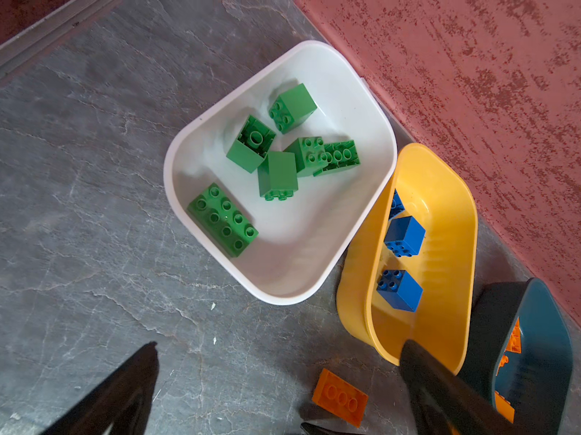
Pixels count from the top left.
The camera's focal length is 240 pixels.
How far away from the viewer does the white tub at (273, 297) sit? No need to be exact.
19 cm
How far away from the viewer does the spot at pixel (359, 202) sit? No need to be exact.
27 cm
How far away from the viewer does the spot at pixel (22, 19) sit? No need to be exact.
23 cm
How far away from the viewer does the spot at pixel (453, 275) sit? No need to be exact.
34 cm
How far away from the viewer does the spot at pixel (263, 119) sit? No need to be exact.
29 cm
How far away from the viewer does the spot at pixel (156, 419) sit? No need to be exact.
20 cm
